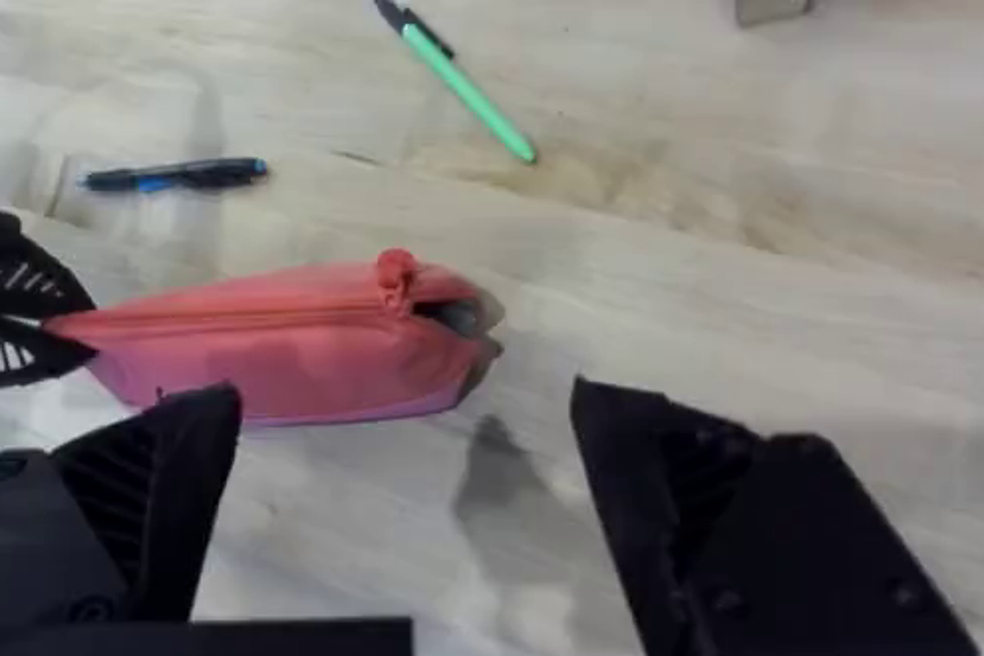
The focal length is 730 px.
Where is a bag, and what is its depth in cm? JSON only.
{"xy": [285, 338], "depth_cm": 33.4}
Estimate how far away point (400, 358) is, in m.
0.335
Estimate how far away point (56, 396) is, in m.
0.481
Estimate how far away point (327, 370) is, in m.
0.344
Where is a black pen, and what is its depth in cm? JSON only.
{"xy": [177, 175], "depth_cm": 46.3}
